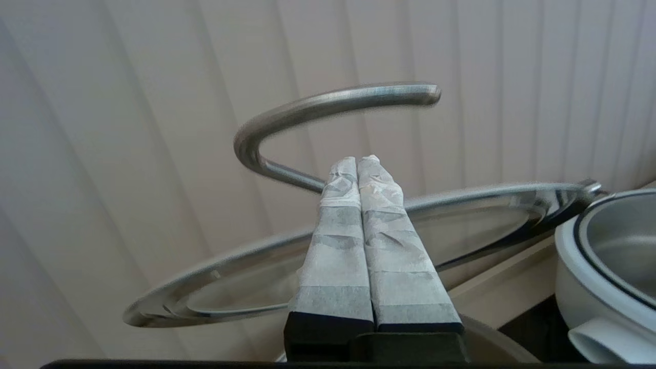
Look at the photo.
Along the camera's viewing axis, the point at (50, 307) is 34 centimetres out.
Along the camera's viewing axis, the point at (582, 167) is 59 centimetres out.
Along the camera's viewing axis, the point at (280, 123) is 16 centimetres out.
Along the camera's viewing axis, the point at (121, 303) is 37 centimetres out.
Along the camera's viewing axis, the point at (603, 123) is 57 centimetres out.
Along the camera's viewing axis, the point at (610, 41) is 51 centimetres out.
